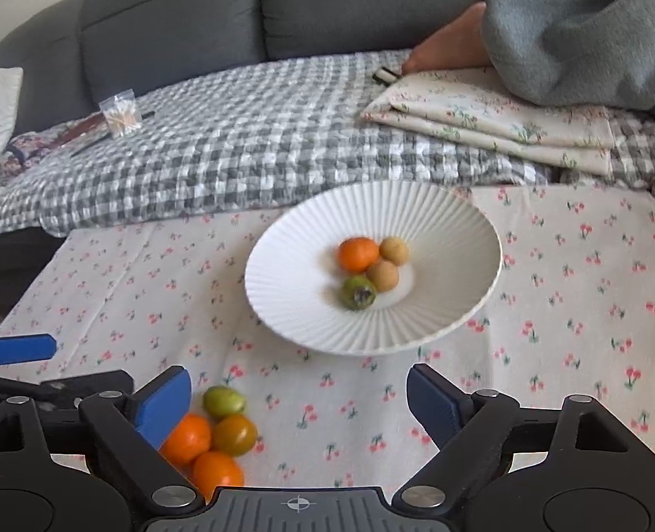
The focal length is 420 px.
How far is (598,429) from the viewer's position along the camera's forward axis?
7.3 centimetres

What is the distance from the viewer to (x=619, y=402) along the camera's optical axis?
235 mm

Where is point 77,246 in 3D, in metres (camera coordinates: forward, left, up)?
(0.572, 0.381, 0.031)

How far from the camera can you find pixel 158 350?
1.243 feet

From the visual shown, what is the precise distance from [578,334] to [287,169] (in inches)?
14.61

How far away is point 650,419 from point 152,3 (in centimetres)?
128.5

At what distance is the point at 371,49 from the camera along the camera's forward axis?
0.836m

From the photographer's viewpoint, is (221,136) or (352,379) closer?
(352,379)

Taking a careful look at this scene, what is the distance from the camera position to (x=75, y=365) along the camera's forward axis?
0.385 metres

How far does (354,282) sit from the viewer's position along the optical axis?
0.348m

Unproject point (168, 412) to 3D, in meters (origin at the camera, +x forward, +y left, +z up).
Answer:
(0.105, 0.043, -0.040)

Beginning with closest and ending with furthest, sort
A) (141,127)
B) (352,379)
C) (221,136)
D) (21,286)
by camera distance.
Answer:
(352,379) < (221,136) < (141,127) < (21,286)

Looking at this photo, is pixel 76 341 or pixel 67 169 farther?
pixel 67 169

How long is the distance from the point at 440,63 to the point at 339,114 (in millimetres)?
198

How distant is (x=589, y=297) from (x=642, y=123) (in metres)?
0.290

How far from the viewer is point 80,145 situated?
85.5cm

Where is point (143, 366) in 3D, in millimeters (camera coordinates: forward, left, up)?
(367, 173, -95)

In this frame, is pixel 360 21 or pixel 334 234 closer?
pixel 334 234

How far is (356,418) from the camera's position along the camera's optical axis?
0.939 feet

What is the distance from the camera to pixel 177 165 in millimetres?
558

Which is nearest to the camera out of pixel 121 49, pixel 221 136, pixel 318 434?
pixel 318 434

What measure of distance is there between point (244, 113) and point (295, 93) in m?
0.100

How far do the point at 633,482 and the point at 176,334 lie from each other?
1.293 feet
